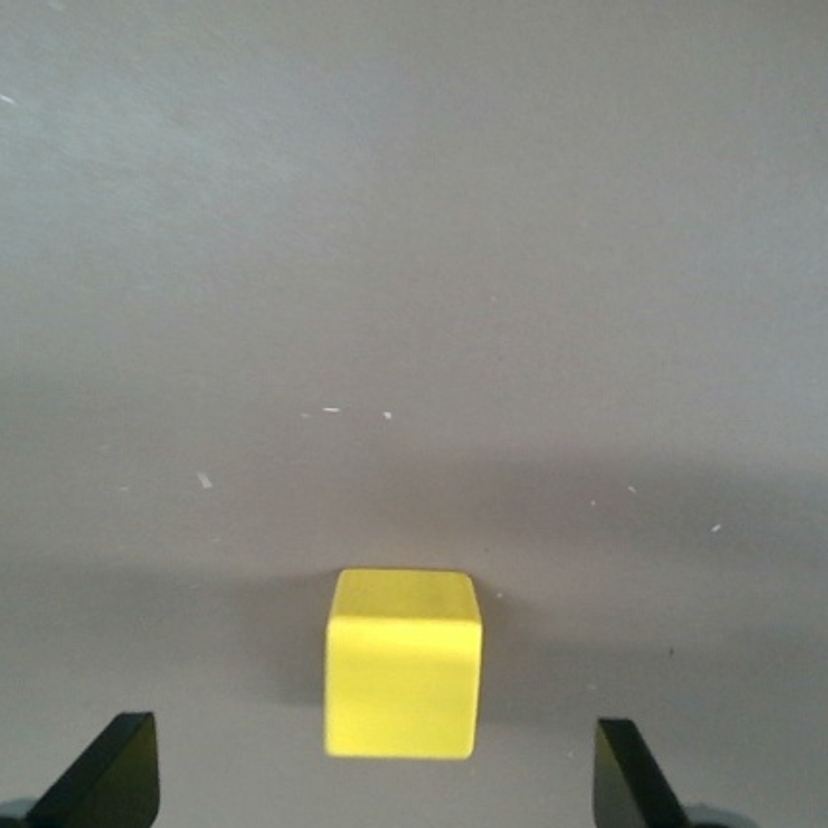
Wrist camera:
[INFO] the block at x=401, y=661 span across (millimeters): 50
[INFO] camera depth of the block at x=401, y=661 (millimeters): 239
